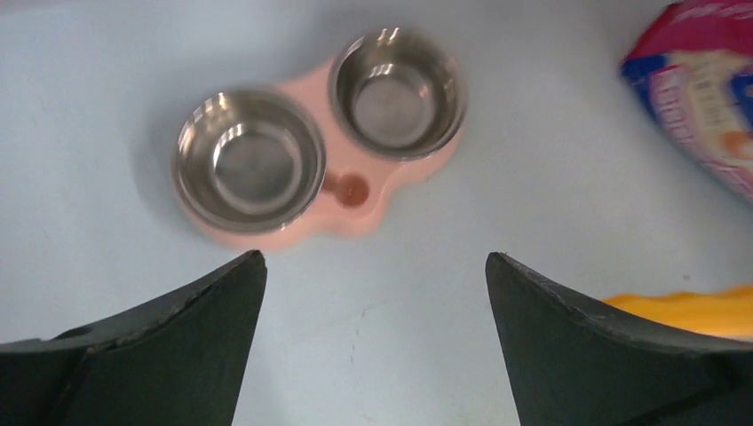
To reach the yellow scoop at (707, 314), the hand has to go right.
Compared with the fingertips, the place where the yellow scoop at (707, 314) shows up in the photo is lower.
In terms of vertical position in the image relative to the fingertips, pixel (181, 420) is further down.
